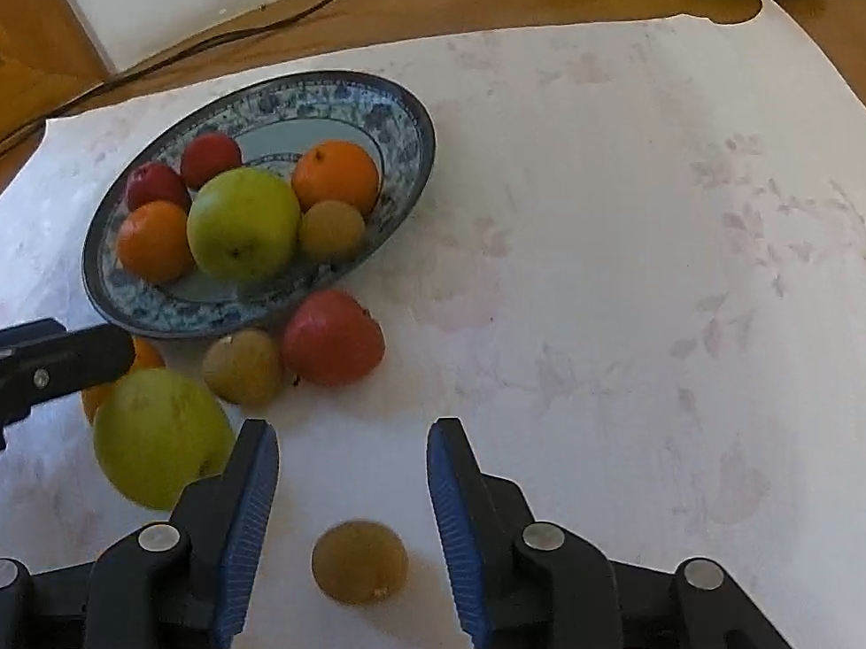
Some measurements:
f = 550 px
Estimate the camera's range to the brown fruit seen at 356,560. Around 12.6 cm
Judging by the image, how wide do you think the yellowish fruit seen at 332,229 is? Around 2.4 cm
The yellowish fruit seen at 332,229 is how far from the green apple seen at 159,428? Around 9.3 cm
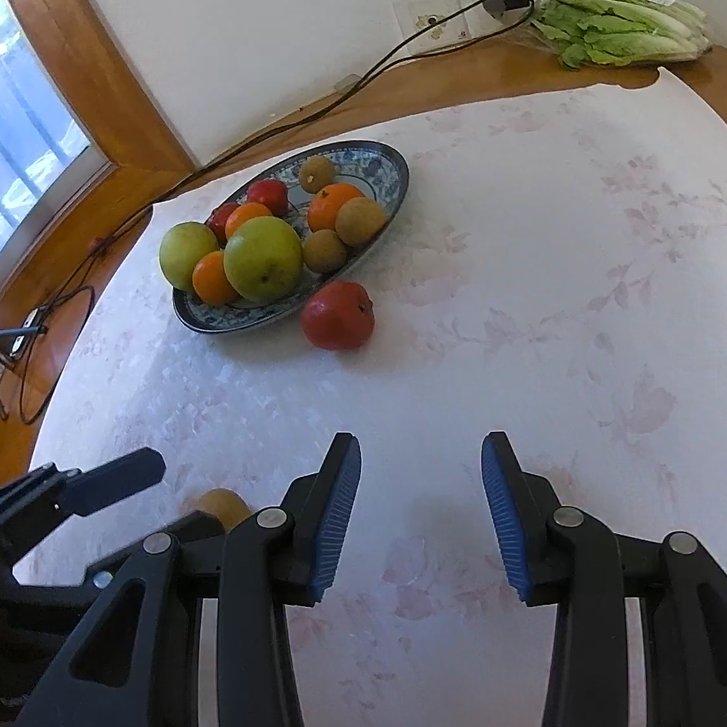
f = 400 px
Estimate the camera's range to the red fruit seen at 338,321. Around 16.2 cm
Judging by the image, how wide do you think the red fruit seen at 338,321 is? Around 3.2 cm
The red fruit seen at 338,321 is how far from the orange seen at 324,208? Around 7.6 cm
